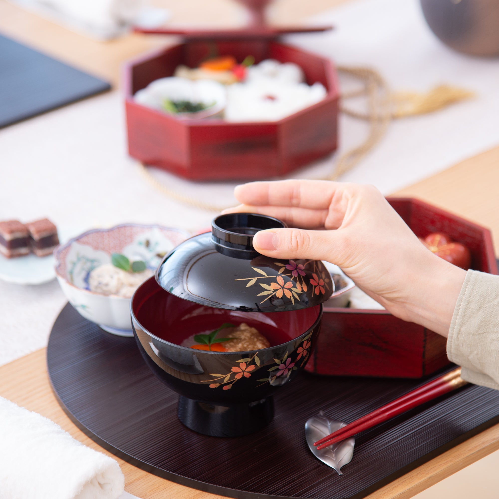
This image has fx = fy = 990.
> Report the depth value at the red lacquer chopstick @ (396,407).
About 60.2 cm.
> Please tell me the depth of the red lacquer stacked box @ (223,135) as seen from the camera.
About 83.6 cm.
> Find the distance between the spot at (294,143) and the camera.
About 85.7 cm.
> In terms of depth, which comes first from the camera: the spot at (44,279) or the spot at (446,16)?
The spot at (44,279).
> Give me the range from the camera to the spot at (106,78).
About 105.1 cm.
